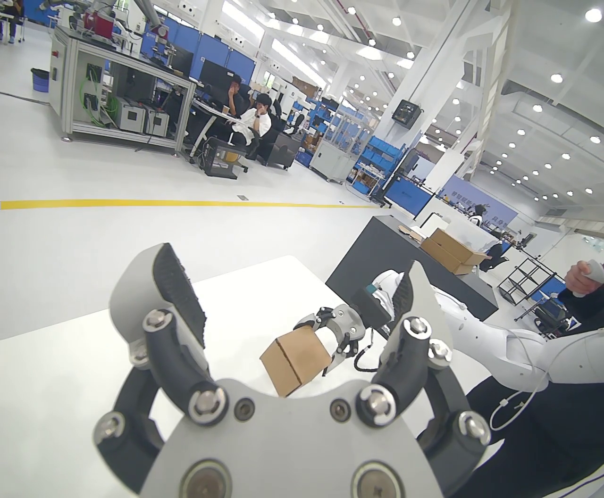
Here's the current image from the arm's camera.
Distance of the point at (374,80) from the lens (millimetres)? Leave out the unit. 6394
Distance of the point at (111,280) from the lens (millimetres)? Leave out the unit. 1209
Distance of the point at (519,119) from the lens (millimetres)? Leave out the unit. 6012
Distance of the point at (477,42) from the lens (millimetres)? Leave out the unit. 4364
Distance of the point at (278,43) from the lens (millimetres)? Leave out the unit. 6079
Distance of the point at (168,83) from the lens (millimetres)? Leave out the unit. 2874
